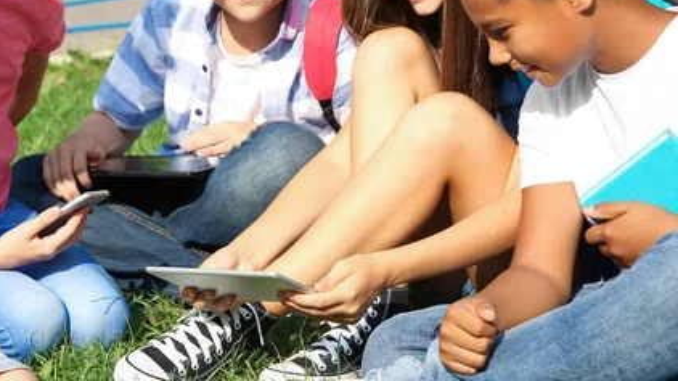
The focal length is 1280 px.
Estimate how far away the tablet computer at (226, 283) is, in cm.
265.0
